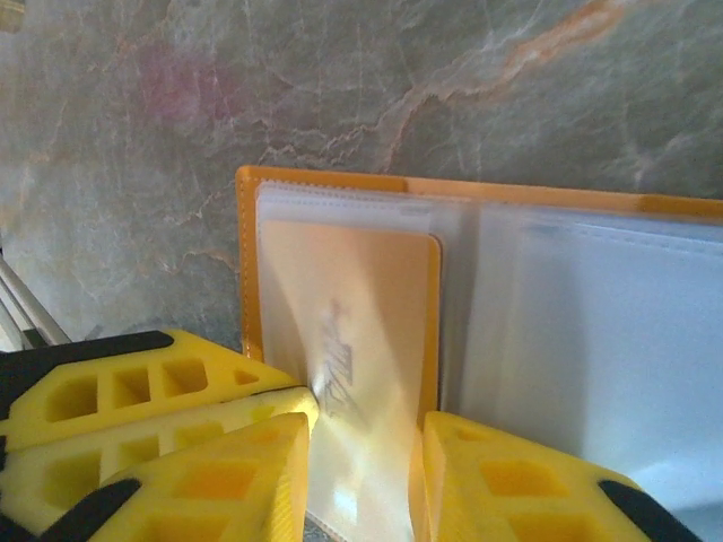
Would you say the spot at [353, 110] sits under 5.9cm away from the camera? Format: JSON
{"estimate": false}
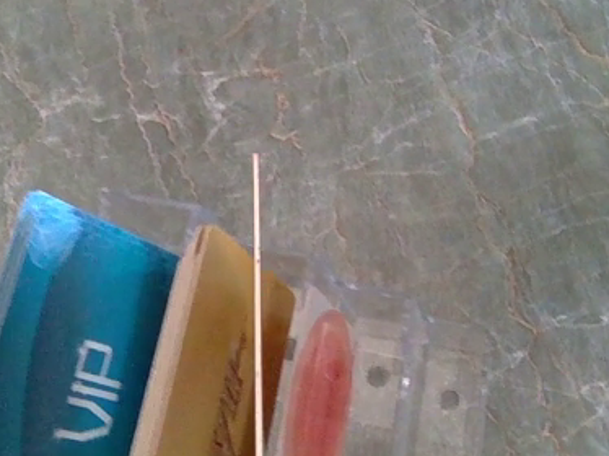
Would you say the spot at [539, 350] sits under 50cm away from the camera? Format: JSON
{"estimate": true}
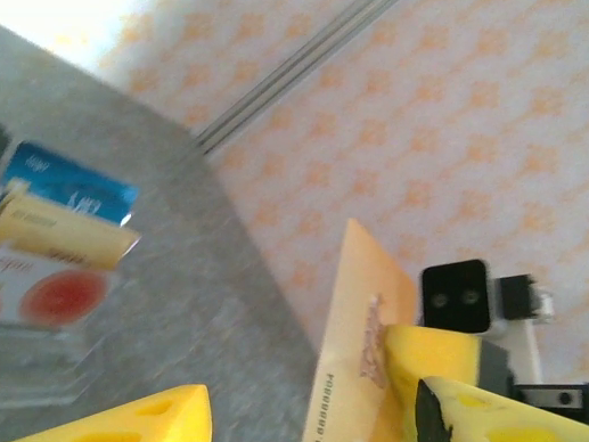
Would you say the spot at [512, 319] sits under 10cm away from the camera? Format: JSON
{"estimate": false}
